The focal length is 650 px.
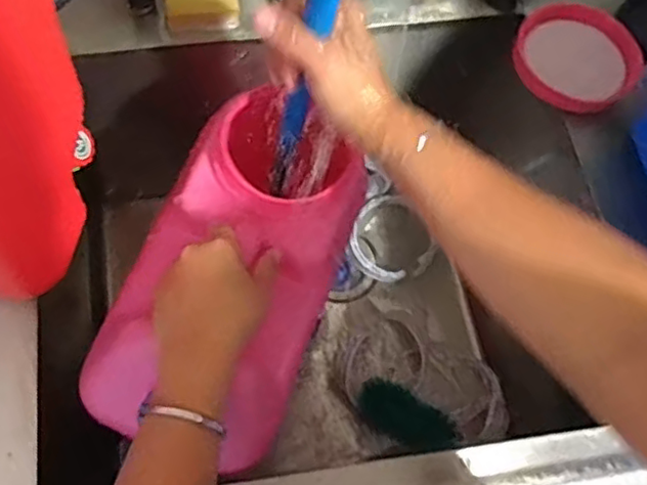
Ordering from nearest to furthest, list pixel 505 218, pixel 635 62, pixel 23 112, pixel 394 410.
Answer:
1. pixel 23 112
2. pixel 505 218
3. pixel 635 62
4. pixel 394 410

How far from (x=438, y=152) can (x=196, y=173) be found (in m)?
0.223

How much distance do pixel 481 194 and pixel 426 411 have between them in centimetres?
51.9

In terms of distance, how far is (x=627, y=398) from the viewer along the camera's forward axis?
36.4 centimetres

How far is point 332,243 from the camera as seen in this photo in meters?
0.566

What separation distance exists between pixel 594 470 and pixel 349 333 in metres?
0.435

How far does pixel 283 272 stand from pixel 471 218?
0.184m

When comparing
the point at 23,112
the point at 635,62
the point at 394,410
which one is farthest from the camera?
the point at 394,410

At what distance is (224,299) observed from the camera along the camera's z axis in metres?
0.446

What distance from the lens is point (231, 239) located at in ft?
1.606

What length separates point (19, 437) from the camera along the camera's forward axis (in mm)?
503

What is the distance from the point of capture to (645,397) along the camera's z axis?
351mm

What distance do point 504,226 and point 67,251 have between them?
32.9cm

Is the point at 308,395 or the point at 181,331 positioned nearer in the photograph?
the point at 181,331

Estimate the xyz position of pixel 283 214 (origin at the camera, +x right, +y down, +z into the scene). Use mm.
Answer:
(-34, -23, 532)

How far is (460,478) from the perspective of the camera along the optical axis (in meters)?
0.547

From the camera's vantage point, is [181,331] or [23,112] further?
[181,331]

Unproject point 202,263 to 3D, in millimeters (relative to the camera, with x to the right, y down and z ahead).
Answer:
(-88, 15, 461)

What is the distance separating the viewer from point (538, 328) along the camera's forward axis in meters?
0.413

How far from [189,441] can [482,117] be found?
2.087 ft

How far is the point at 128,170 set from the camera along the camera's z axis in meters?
0.918

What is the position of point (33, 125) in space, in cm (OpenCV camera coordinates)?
(-17.4, -7.0, 36.8)

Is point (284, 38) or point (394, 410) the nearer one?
point (284, 38)
